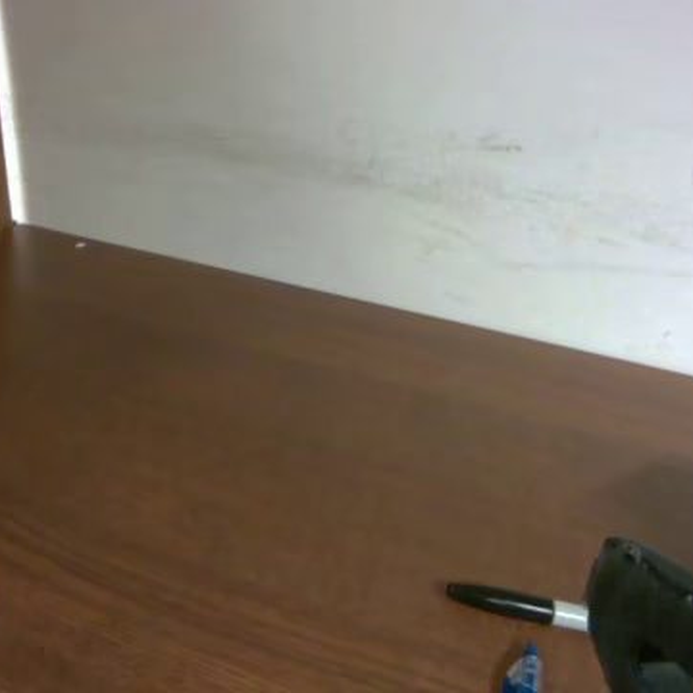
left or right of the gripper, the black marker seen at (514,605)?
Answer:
Right
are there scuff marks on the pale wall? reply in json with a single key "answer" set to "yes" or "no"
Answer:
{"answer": "yes"}
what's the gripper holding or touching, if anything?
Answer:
the dark gripper part at the lower right overlaps the white end of a black-capped marker, but it's not clear if it's actually touching or holding it.
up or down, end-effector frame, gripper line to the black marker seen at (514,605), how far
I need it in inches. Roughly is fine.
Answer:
Down by 7 inches
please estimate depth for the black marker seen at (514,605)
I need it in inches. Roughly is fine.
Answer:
Approx. 12 inches
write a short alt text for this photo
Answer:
a black-capped marker and a blue pointed item lie near the corner of a mostly bare brown wood-grain surface against a pale, smudged wall.
